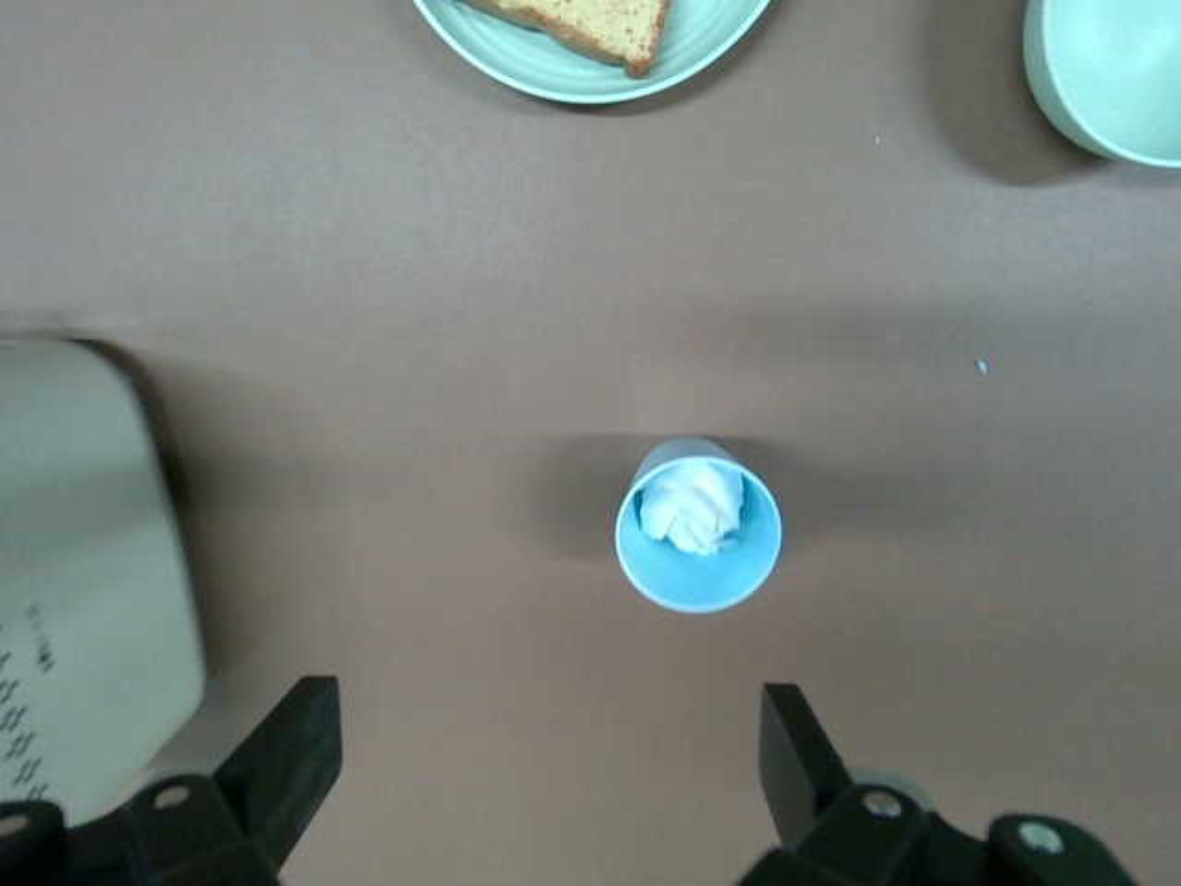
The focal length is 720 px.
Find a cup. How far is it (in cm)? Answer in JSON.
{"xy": [683, 582], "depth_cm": 36.3}
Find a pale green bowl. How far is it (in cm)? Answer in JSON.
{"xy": [1100, 56], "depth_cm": 33.9}
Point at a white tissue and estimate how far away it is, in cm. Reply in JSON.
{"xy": [691, 506], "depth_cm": 36.6}
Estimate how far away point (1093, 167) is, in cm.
36.1
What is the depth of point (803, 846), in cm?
9.7
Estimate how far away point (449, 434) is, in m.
0.41
